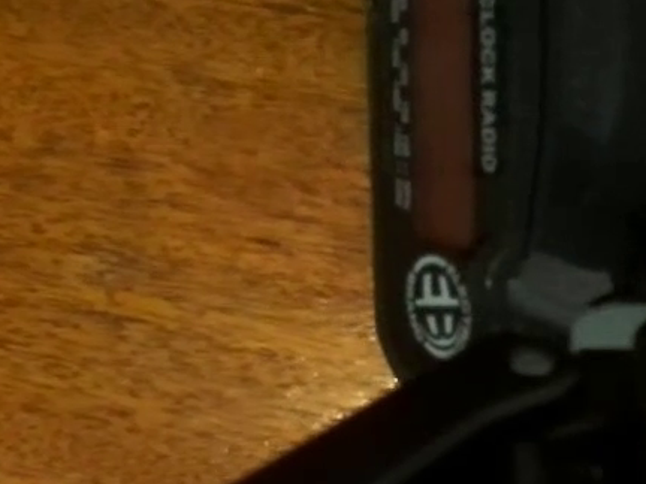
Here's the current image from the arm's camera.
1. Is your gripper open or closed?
I can't tell from this view.
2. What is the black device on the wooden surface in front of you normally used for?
It is normally used for telling the time and listening to the radio.
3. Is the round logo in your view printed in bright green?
No, it's white.
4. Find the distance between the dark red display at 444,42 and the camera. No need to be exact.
It's 18 centimeters away.
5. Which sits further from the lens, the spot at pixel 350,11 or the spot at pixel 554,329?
The spot at pixel 350,11 is deeper.
